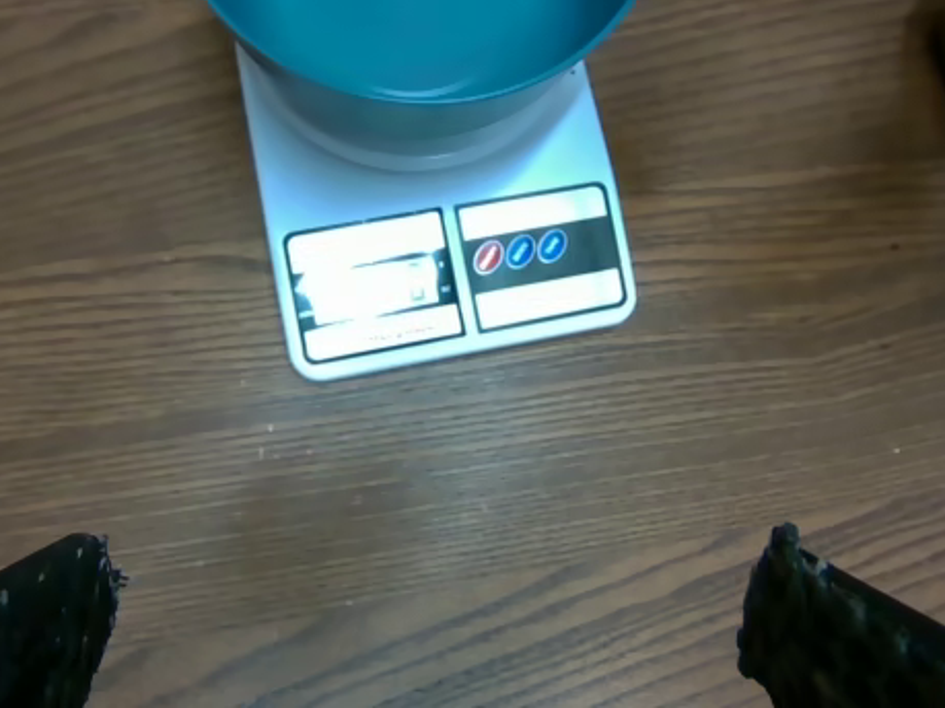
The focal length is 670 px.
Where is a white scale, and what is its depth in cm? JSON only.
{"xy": [449, 254], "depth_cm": 28.4}
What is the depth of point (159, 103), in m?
0.304
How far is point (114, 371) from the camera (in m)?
0.283
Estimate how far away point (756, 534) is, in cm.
29.8
